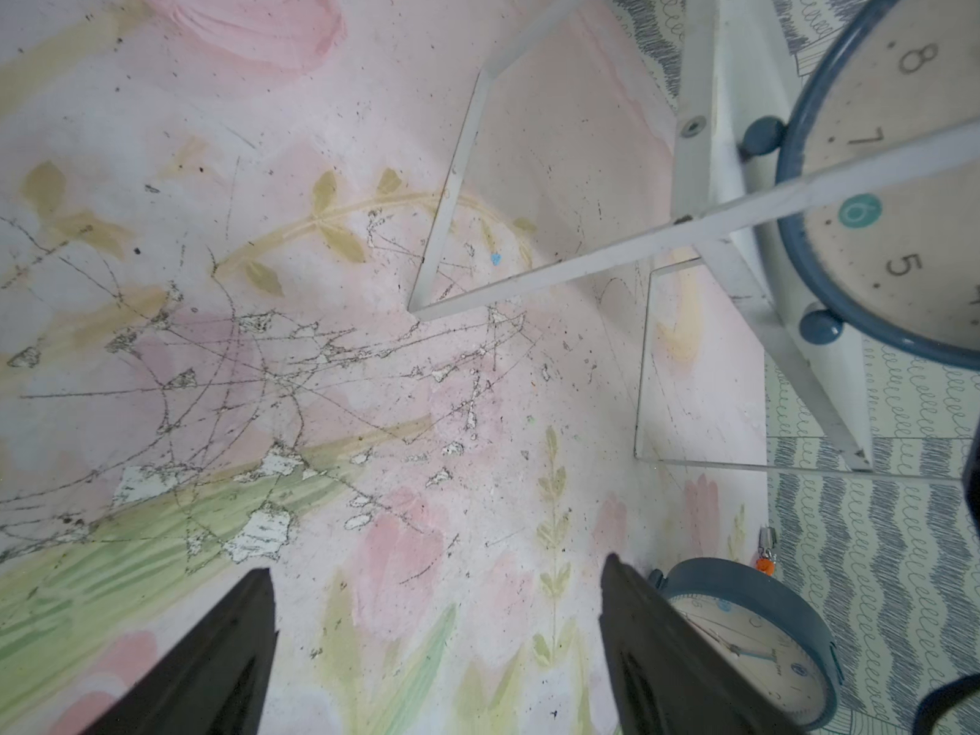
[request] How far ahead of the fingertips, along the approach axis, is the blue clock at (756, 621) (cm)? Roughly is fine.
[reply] I'd say 13 centimeters.
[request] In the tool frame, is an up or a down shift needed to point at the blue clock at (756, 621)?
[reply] It's down in the gripper's frame.
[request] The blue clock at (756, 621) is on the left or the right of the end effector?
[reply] I'm going with right.
